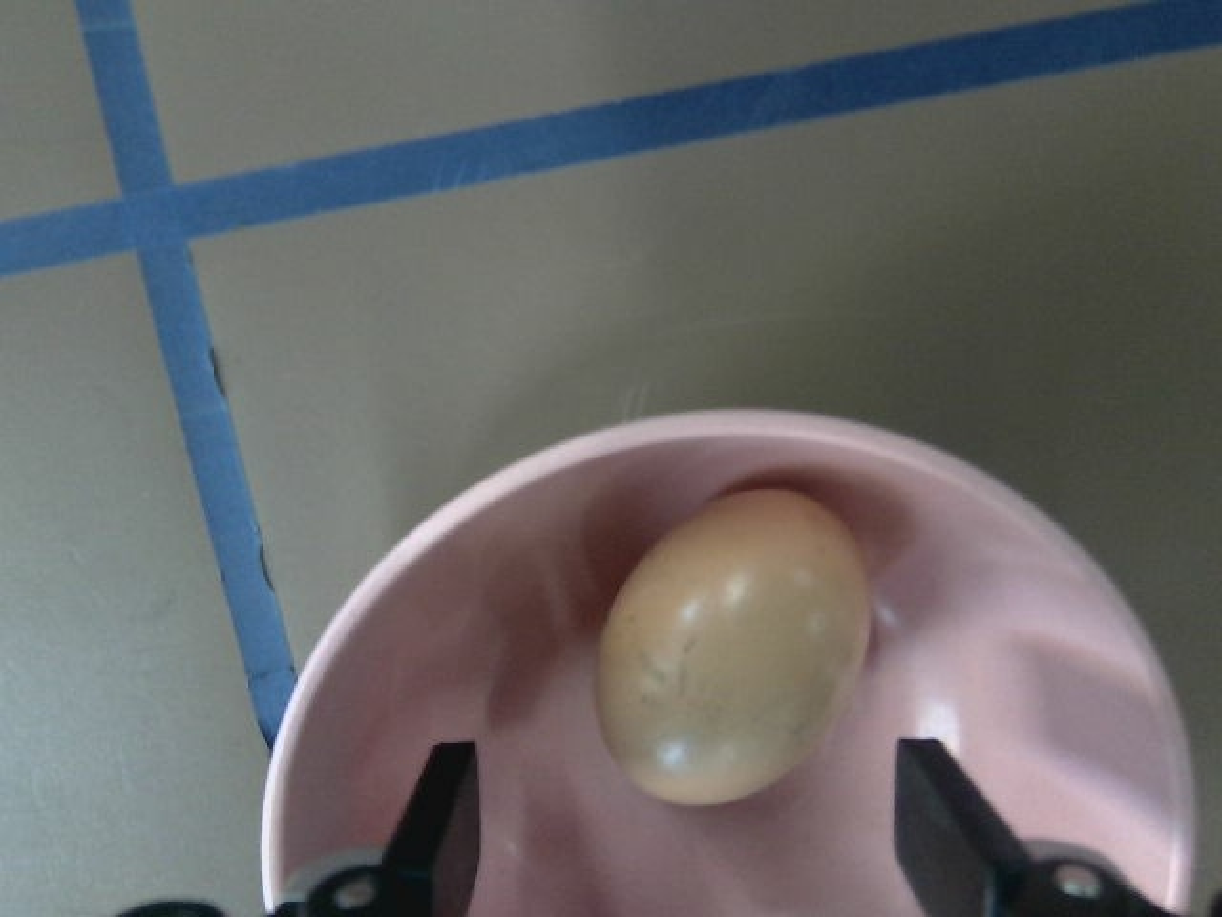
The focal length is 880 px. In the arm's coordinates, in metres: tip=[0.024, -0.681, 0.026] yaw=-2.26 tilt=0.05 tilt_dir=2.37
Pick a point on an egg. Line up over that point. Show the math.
Egg: at (736, 646)
Going straight down, the gripper lands at: (684, 778)
Gap right in the picture ~ 0.008 m
Gap up in the picture ~ 0.028 m
Picture right, in the arm's axes = (cos(yaw), sin(yaw)) = (cos(-2.26), sin(-2.26)) = (-0.636, -0.772)
Picture up, in the arm's axes = (-sin(yaw), cos(yaw)) = (0.772, -0.636)
Move = gap right * picture right + gap up * picture up = 0.008 * (-0.636, -0.772) + 0.028 * (0.772, -0.636) = (0.017, -0.024) m
Target = tip + move = (0.024, -0.681) + (0.017, -0.024) = (0.041, -0.705) m
Distance to move = sqrt(0.017**2 + (-0.024)**2) = 0.029 m
Lined up to begin with (within 0.02 m)? 0.029 >= 0.02, so no
